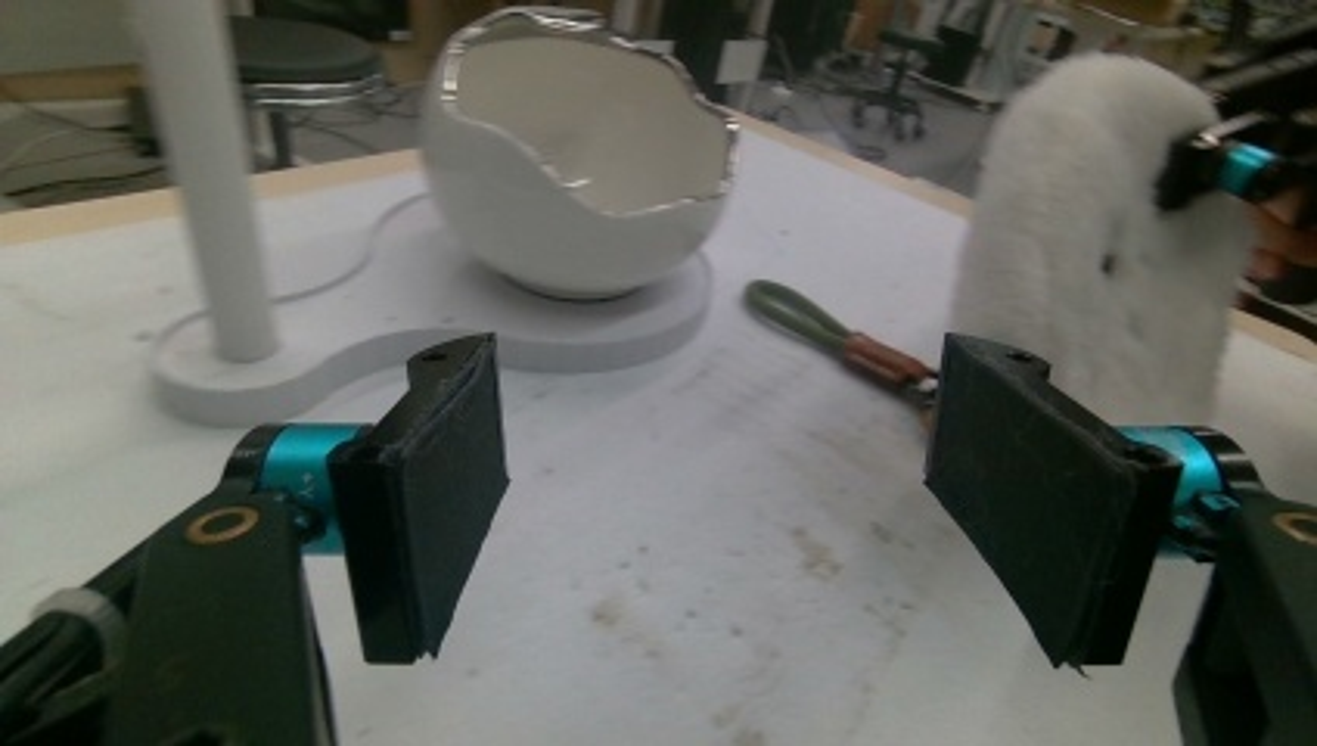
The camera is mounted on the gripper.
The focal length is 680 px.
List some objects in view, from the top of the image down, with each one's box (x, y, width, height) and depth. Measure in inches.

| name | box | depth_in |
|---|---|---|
| white ceramic bowl | [419, 6, 320, 292] | 13.5 |
| office chair | [230, 16, 155, 152] | 35.6 |
| office chair | [851, 25, 93, 115] | 155.7 |

